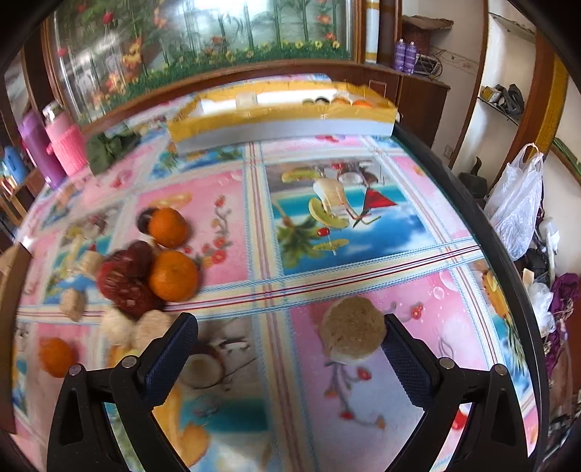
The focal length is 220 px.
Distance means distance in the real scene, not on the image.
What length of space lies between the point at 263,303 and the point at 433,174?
22.8 centimetres

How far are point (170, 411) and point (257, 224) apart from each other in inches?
5.84

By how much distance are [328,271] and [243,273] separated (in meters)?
0.057

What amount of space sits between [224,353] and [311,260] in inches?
3.25

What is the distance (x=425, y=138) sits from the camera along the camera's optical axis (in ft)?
3.824

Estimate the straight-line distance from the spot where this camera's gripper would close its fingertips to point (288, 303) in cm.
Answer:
0.6

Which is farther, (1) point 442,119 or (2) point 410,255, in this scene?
(1) point 442,119

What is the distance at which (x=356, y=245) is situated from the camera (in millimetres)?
156

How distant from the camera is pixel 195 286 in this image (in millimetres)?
133

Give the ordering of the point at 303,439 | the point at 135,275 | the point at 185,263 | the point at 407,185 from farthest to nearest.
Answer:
the point at 407,185 → the point at 185,263 → the point at 135,275 → the point at 303,439

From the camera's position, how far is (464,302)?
0.395ft

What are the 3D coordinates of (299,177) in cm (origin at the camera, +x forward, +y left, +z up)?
(20.4, -1.2, 7.0)

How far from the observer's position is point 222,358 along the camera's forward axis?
11.5 centimetres

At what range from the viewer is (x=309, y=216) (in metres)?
0.174

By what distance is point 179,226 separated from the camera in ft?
0.501

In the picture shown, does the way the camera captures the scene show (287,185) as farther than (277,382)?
Yes

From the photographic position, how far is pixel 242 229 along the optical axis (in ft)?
0.559

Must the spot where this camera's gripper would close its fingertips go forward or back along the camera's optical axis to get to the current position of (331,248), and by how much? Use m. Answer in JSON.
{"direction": "forward", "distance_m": 0.026}

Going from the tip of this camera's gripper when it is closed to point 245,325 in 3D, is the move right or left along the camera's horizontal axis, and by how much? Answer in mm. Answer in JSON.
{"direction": "left", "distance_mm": 26}

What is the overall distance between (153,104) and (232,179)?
3.886ft

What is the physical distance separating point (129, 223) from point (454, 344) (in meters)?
0.294

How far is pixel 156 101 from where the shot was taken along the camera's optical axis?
0.851 m

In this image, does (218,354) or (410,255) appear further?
(410,255)

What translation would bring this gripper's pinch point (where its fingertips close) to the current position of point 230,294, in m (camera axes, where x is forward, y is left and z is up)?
(0.010, 0.038, 0.008)

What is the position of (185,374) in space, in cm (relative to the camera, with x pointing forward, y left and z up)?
(10.9, 6.1, -7.4)

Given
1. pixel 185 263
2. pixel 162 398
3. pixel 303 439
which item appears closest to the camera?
pixel 162 398

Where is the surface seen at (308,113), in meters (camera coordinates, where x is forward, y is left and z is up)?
(0.221, -0.024, 0.158)
